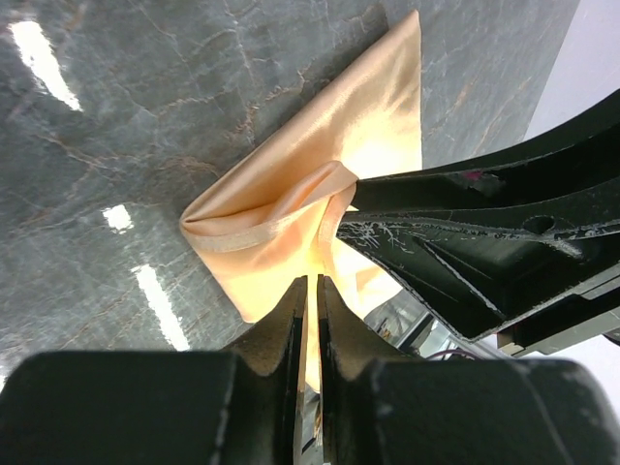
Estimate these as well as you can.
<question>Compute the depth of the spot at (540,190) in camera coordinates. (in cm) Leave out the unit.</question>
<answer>16.2</answer>
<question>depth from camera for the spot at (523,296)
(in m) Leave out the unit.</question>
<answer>0.153</answer>
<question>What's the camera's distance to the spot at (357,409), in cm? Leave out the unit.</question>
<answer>3.8</answer>
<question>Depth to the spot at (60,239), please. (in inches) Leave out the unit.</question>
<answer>4.8</answer>
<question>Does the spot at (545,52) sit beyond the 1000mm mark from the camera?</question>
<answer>no</answer>
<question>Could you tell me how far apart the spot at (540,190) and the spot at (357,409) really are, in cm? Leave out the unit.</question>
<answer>15.9</answer>
